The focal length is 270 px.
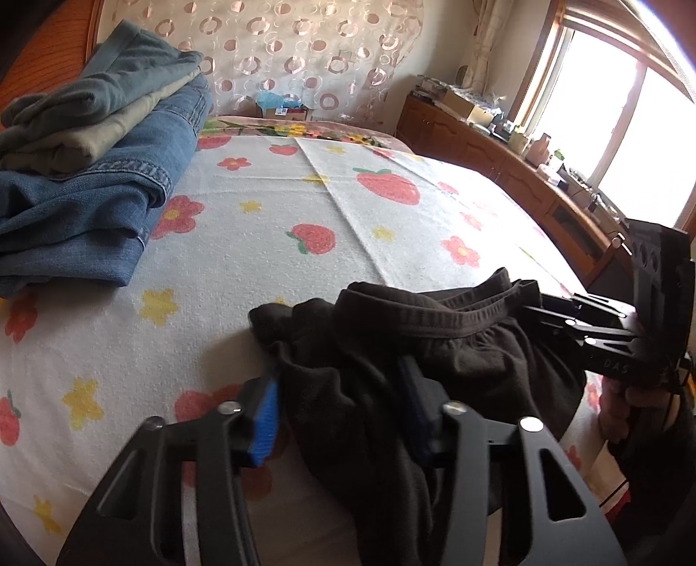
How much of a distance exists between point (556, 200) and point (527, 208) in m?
0.19

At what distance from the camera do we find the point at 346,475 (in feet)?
0.28

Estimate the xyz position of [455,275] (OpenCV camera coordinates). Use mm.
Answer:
(91, -15, 202)

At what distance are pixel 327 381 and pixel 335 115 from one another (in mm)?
2050

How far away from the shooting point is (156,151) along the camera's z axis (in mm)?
113

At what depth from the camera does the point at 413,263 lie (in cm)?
19.8

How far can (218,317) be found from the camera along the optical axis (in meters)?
0.13

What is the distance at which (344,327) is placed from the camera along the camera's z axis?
116 millimetres

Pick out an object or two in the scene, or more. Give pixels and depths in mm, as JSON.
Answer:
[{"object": "white flower-and-strawberry-printed bed cover", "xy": [243, 261], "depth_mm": 159}, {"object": "black pants", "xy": [434, 348], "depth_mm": 113}]

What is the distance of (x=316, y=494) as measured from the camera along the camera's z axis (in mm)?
89

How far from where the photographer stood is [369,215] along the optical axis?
225 millimetres

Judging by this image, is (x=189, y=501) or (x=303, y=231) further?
(x=303, y=231)

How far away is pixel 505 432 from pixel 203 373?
12.5cm

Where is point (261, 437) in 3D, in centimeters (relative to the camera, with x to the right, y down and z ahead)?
(-2.4, 4.4, 7.2)

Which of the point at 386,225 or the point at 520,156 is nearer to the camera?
the point at 386,225

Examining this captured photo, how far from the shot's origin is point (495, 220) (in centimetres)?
30.5

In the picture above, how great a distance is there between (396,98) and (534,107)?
107.3cm

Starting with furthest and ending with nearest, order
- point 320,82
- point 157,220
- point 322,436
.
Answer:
point 320,82
point 157,220
point 322,436
